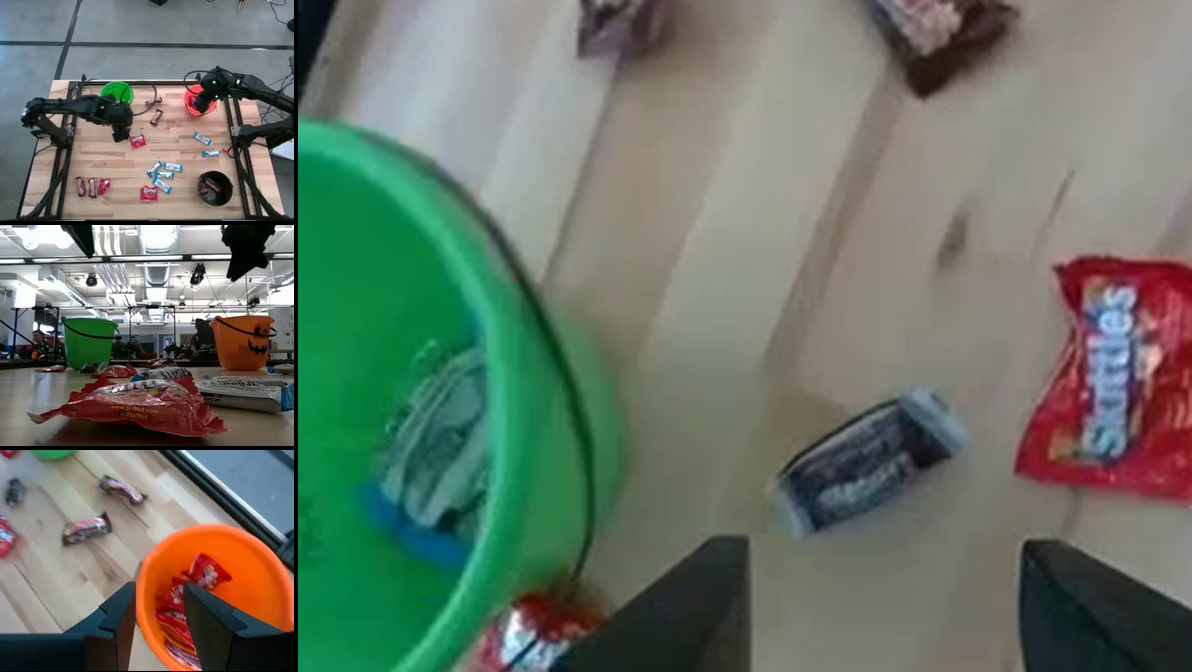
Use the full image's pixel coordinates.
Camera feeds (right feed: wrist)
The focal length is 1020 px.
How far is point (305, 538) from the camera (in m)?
0.36
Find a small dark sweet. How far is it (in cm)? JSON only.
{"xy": [863, 459], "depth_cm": 34.1}
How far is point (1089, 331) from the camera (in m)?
0.32
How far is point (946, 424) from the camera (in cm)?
34.0
